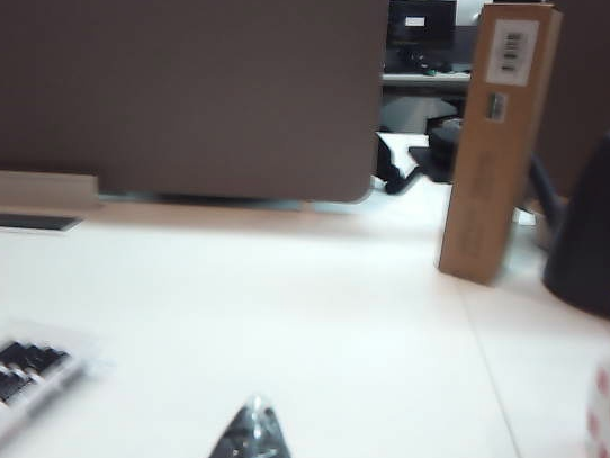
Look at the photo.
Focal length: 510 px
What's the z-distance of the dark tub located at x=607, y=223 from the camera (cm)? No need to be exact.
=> 52 cm or so.
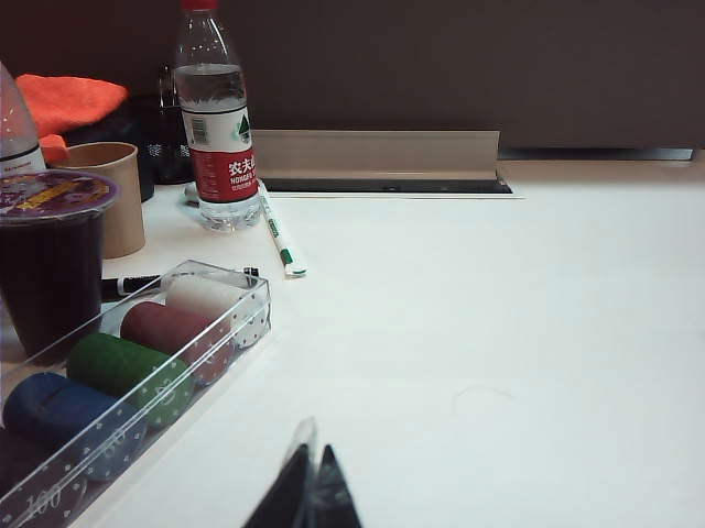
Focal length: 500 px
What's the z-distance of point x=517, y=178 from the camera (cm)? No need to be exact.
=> 68 cm or so.
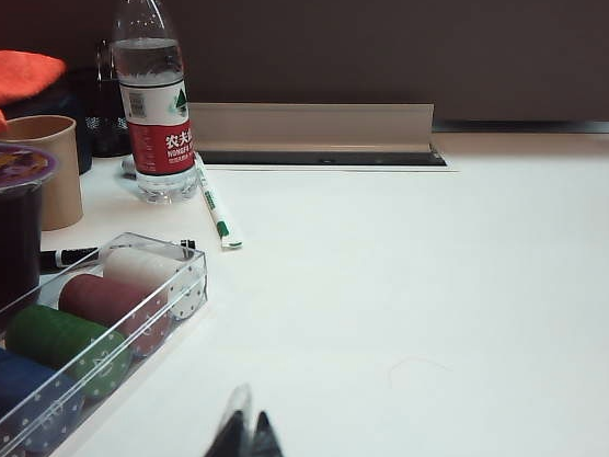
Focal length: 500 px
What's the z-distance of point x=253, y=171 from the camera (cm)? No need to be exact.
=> 61 cm or so.
